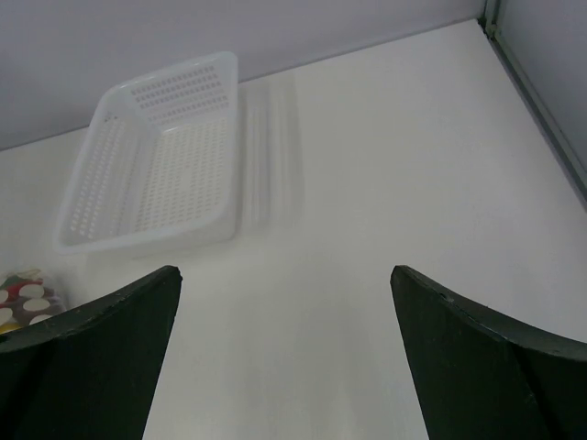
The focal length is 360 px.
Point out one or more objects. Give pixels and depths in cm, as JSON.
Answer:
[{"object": "bag", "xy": [23, 298], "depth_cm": 48.7}]

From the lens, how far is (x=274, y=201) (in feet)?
1.77

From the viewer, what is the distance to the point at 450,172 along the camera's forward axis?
0.48 meters

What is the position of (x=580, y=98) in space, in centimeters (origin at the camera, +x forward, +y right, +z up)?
(43.2, 34.9, 15.2)

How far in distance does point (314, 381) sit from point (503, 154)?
1.237ft

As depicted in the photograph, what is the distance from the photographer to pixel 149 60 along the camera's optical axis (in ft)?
2.25

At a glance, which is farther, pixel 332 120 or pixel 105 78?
pixel 105 78

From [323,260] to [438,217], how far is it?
0.16 meters

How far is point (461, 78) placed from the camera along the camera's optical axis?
1.835 ft

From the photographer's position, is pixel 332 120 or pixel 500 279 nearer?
pixel 500 279

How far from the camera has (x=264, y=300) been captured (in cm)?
46.3

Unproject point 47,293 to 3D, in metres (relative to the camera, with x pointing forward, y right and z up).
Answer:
(0.512, -0.355, -0.102)

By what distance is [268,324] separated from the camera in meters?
0.44

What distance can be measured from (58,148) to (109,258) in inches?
14.85

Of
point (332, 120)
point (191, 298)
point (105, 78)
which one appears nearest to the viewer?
point (191, 298)

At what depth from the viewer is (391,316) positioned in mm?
407

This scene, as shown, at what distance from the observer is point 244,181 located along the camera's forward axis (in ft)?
1.89

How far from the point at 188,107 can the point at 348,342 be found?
0.51 meters
